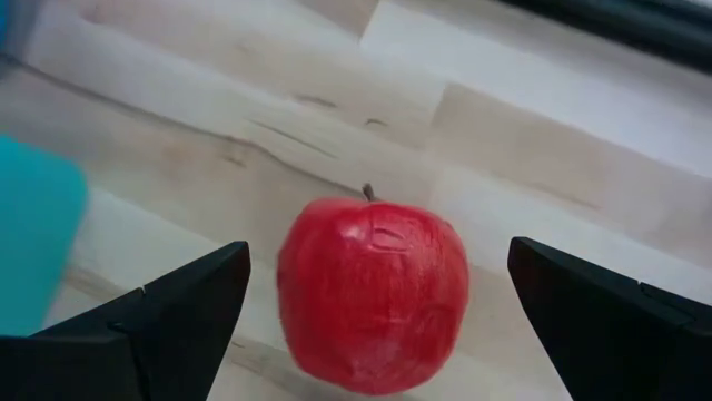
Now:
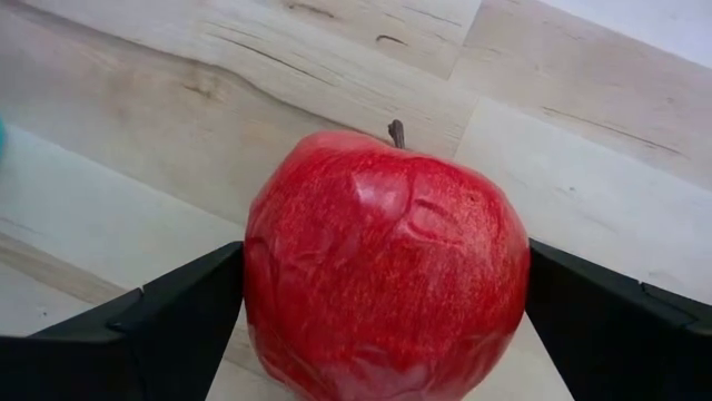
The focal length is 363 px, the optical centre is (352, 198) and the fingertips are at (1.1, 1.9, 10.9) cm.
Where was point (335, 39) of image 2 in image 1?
[335, 122]
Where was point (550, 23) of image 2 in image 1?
[495, 111]
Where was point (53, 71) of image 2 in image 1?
[126, 146]
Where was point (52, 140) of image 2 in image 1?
[121, 197]
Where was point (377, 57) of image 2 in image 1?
[366, 135]
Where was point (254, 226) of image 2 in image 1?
[282, 265]
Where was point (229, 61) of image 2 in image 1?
[255, 138]
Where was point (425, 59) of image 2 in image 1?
[402, 137]
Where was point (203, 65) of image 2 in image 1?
[236, 141]
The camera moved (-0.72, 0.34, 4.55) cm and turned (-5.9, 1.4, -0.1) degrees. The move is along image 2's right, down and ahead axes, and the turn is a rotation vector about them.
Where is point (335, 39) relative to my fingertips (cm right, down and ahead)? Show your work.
Same point in image 1: (335, 122)
Lens distortion: small
Without the rotation = (335, 122) rotated by (5.9, -1.4, 0.1) degrees = (326, 82)
Shift in y = 82 - 39 = 43 px
Pixels from centre = 82 - 198 = -116 px
Depth = (focal length · move down - pixels from centre · move ahead) / shift = (363 · 0.34 - (-116) · 4.55) / 43 = (123.42 - (-527.8)) / 43 = 651.22 / 43 = 15.1 cm
Right of the camera = (x - centre x) · depth / focal length = (335 - 352) · 15.1 / 363 = -0.7 cm
Down from the camera = (y - centre y) · depth / focal length = (39 - 198) · 15.1 / 363 = -6.6 cm
From the fingertips = (right, down, depth) - fingertips = (-0.7, -6.6, 15.1) - (1.1, 1.9, 10.9) = (-1.8, -8.5, 4.2) cm
Is that point where the fingertips would close? no
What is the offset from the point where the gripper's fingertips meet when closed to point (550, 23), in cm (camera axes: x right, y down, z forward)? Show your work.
Same point in image 1: (495, 111)
Lens distortion: small
Without the rotation = (495, 111) rotated by (5.9, -1.4, 0.1) degrees = (489, 72)
Shift in x = 489 - 550 = -61 px
Pixels from centre = 489 - 352 = 137 px
Depth = (focal length · move right - pixels from centre · move ahead) / shift = (363 · (-0.72) - 137 · 4.55) / (-61) = (-261.36 - 623.35) / (-61) = -884.71 / (-61) = 14.5 cm
Right of the camera = (x - centre x) · depth / focal length = (550 - 352) · 14.5 / 363 = 7.9 cm
Down from the camera = (y - centre y) · depth / focal length = (23 - 198) · 14.5 / 363 = -7.0 cm
From the fingertips = (right, down, depth) - fingertips = (7.9, -7.0, 14.5) - (1.1, 1.9, 10.9) = (6.8, -8.9, 3.6) cm
Is that point where the fingertips would close? no
